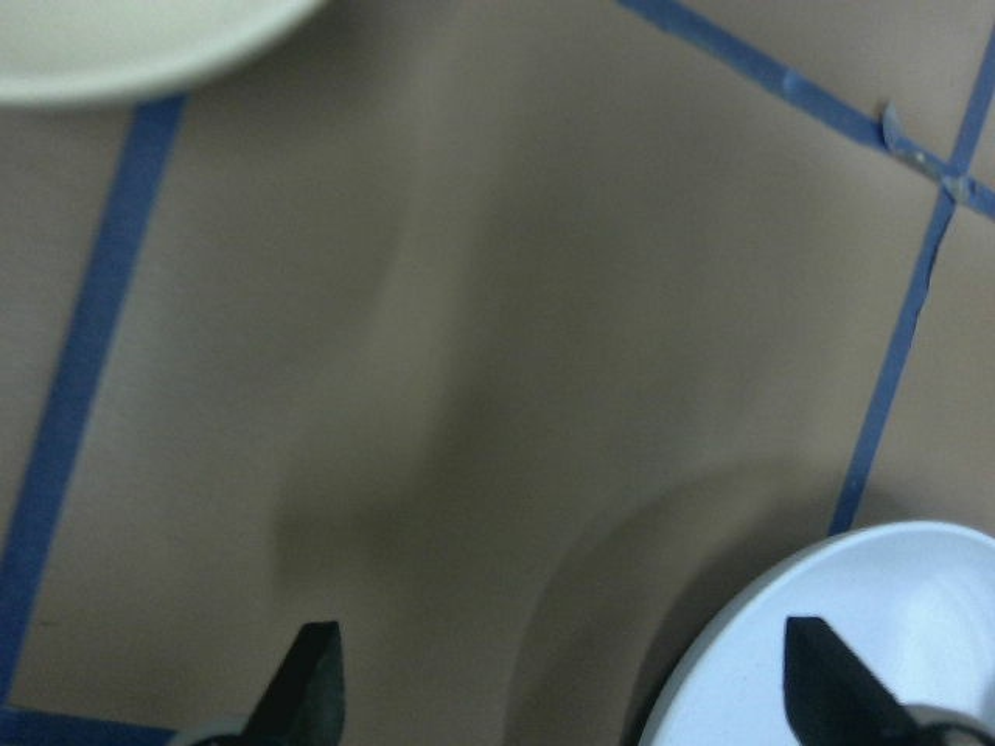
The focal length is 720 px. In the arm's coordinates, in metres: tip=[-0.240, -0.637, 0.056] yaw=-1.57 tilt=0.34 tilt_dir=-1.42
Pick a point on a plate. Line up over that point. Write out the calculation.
Plate: pixel (904, 589)
Spot straight below the gripper: (482, 560)
Offset right in the picture ≈ 0.159 m
Offset up in the picture ≈ -0.031 m
Picture right, in the arm's axes = (cos(yaw), sin(yaw)) = (cos(-1.57), sin(-1.57)) = (0.001, -1.000)
Picture up, in the arm's axes = (-sin(yaw), cos(yaw)) = (1.000, 0.001)
Move = offset right × picture right + offset up × picture up = 0.159 × (0.001, -1.000) + (-0.031) × (1.000, 0.001) = (-0.031, -0.159) m
Goal = tip + move = (-0.240, -0.637) + (-0.031, -0.159) = (-0.271, -0.796) m
Length of the move = √((-0.031)² + (-0.159)²) = 0.162 m
Already lined up (within 0.02 m)? 0.162 ≥ 0.02, so no
